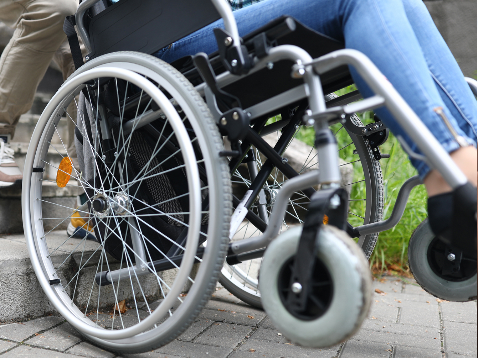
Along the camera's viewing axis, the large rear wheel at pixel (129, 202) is 116.2 centimeters out.
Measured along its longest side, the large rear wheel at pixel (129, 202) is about 63.0 centimeters.
